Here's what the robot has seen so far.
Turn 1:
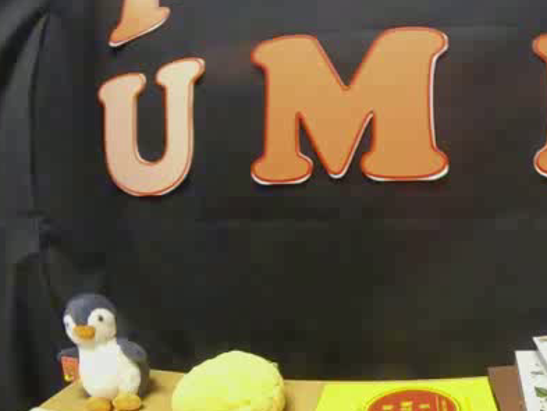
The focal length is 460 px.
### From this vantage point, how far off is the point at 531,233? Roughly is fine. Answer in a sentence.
I'd say 70 cm.

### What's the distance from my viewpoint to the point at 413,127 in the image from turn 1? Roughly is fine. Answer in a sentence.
The point at 413,127 in the image from turn 1 sits about 77 cm away.

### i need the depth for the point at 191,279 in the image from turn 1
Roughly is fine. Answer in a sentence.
I'd say 97 cm.

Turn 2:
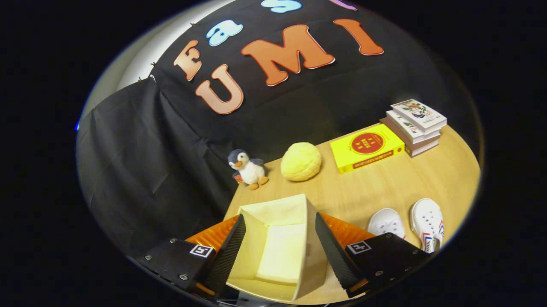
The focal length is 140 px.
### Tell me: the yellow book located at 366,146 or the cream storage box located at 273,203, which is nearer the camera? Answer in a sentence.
The cream storage box is in front.

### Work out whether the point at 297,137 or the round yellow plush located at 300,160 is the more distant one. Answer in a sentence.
I'd go with the point at 297,137.

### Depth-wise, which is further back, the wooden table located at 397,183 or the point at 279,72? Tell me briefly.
The point at 279,72.

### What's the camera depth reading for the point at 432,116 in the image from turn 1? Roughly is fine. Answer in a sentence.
It's about 75 cm away.

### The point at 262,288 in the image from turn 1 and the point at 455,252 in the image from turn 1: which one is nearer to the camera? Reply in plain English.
The point at 455,252 in the image from turn 1, it seems.

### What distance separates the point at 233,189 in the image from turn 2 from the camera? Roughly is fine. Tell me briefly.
Roughly 108 cm.

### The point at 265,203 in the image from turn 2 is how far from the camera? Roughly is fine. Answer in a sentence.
It's 32 cm away.

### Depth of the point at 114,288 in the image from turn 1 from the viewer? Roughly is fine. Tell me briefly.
106 cm, roughly.

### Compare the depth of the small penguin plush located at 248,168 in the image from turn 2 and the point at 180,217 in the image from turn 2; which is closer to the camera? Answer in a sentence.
The small penguin plush located at 248,168 in the image from turn 2 is nearer.

